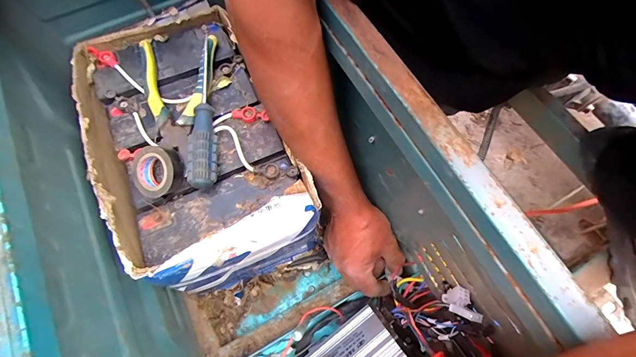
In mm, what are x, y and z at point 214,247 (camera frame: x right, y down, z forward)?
(-96, 64, 285)

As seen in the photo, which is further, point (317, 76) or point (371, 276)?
point (371, 276)

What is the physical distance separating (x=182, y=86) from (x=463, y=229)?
0.352 m

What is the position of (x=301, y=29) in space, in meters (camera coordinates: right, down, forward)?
(-0.012, -0.109, 0.224)

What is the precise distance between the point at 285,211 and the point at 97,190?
18.6 cm

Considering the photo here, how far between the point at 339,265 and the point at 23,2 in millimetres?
451

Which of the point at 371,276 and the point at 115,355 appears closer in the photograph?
the point at 115,355

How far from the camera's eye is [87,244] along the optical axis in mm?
295

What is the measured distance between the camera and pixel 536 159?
837 millimetres

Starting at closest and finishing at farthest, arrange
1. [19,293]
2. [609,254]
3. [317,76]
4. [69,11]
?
[19,293] < [317,76] < [69,11] < [609,254]

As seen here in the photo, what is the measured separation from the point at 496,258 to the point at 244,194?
9.41 inches

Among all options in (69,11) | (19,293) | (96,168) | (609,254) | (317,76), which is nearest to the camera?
(19,293)

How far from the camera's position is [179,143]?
0.335 meters

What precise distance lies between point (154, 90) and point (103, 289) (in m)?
0.217

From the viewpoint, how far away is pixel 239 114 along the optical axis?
1.174ft

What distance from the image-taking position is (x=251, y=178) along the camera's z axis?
1.105 feet

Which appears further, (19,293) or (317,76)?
(317,76)

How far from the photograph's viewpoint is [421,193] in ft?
0.932

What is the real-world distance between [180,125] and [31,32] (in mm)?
220

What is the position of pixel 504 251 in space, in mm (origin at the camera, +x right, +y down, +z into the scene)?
(107, 42, 175)

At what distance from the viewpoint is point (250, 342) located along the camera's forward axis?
16.35 inches

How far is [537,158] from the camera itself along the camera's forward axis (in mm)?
836

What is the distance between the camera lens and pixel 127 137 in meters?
0.356
